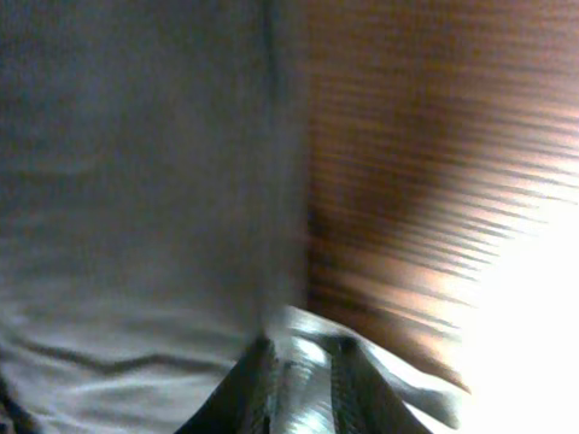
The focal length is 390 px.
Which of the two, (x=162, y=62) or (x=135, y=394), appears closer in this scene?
(x=162, y=62)

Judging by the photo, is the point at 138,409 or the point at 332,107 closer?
the point at 332,107

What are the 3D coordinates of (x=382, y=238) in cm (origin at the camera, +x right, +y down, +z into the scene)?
(2.0, 0.4, 8.3)

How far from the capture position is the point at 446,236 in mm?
78

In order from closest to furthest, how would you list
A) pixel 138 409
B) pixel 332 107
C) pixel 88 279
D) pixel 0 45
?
pixel 332 107 → pixel 0 45 → pixel 88 279 → pixel 138 409

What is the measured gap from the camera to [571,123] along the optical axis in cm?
6.1

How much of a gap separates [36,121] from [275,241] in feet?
0.23

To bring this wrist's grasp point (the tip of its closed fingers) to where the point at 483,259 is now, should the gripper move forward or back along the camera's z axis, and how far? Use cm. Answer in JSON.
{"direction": "back", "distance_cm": 1.8}

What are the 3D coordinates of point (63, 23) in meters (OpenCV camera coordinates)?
(-0.050, -0.043, 0.088)

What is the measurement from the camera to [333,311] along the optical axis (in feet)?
0.32

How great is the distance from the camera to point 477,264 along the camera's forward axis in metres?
0.08

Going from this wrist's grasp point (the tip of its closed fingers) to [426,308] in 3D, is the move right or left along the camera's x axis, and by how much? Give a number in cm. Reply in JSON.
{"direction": "right", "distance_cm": 2.7}

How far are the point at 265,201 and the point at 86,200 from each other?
0.06 metres

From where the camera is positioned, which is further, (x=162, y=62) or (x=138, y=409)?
(x=138, y=409)

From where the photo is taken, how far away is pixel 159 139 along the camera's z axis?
93mm

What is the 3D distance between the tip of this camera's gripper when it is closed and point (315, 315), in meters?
0.01

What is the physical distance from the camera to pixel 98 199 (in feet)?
0.36

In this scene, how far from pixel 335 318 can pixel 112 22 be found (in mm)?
84

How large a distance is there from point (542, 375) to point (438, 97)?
65 mm

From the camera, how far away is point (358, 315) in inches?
3.72

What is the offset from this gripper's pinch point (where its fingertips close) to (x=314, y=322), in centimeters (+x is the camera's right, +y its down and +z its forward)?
(0.3, -0.8, 0.5)

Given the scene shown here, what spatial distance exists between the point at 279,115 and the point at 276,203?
20mm

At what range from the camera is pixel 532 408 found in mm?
88

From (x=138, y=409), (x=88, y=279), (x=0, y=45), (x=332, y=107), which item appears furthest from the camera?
(x=138, y=409)

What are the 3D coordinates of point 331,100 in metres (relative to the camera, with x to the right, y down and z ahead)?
(0.008, -0.022, 0.074)

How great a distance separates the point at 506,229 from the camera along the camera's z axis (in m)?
0.07
